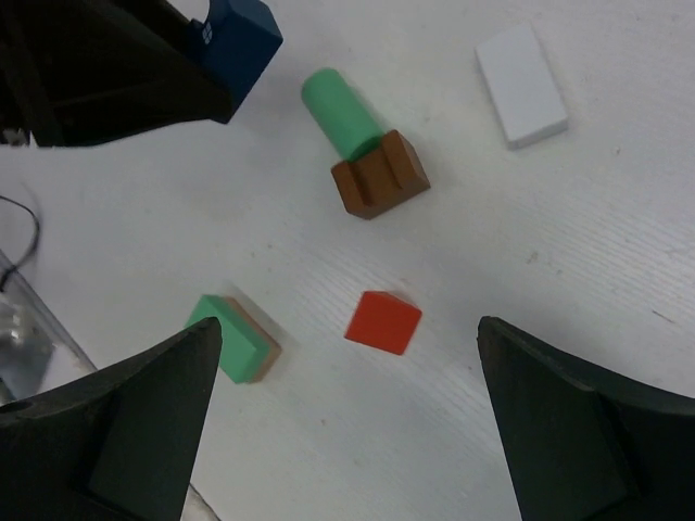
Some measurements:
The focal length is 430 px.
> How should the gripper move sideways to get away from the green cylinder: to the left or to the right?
Right
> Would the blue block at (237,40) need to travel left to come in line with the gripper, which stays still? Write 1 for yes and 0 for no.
0
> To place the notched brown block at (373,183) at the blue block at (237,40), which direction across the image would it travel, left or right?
Left
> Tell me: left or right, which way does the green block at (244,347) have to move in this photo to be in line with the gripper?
Right
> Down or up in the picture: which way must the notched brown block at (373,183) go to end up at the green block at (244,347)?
Down
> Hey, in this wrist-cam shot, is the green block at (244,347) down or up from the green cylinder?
Down
